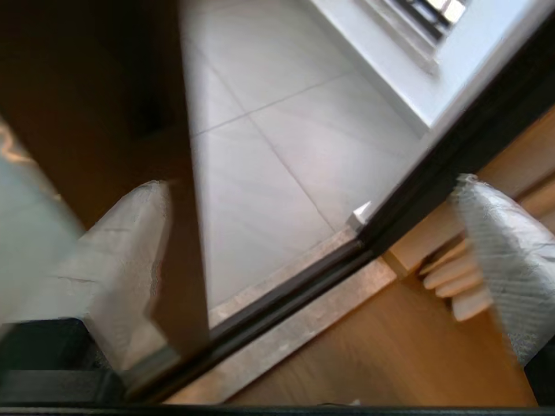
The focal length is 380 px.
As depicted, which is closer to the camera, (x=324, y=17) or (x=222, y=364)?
(x=222, y=364)

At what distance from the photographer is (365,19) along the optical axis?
1597 mm

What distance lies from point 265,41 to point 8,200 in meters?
1.213

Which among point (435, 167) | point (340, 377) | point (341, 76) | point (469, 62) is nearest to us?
point (435, 167)

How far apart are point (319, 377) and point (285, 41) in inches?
56.60

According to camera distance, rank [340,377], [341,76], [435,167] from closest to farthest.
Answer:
[435,167]
[340,377]
[341,76]

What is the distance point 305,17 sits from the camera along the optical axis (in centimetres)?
185.3

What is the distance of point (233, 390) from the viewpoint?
1.026 m

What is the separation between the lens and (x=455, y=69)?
138.0 centimetres

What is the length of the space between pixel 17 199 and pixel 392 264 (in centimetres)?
124.0

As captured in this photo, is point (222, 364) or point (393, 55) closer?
point (222, 364)

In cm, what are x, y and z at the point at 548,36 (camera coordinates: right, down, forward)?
(42.7, -27.0, 58.6)

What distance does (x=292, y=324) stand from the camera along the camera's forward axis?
1.135m

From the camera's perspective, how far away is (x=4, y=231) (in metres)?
1.150

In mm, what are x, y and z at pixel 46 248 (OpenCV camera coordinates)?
(-715, 125, 1151)

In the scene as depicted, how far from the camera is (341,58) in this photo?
1763 millimetres

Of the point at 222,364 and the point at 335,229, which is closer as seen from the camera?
the point at 222,364

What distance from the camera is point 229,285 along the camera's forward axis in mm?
1198

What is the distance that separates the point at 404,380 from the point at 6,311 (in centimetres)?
117.8

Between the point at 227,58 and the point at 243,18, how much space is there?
0.283 m

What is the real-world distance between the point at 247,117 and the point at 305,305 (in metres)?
0.780

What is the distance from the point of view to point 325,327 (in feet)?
3.749

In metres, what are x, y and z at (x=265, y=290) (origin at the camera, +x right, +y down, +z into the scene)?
(-0.040, 0.266, 1.202)
